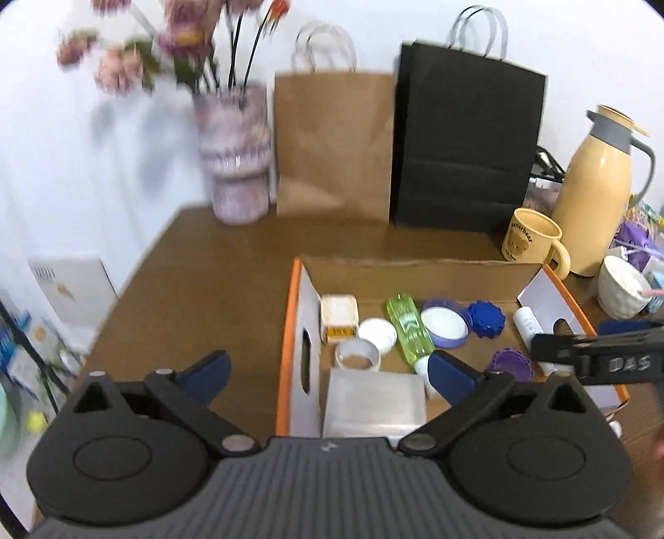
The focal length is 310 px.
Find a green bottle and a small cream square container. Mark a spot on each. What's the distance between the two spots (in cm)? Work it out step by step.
Green bottle: at (408, 328), depth ≈ 31.7 cm
Small cream square container: at (339, 317), depth ≈ 32.3 cm
Gap in the image plane ≈ 7.3 cm
Depth gap = 32.3 - 31.7 = 0.6 cm
Straight-line distance = √(gap in the image plane² + depth gap²) = √(7.3² + 0.6²) = 7.3 cm
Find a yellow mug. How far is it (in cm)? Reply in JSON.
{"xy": [531, 241], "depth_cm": 41.8}
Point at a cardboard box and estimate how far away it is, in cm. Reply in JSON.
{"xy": [291, 315], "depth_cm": 27.0}
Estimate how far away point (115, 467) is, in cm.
4.2
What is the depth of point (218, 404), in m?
0.27
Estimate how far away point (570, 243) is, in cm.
43.6
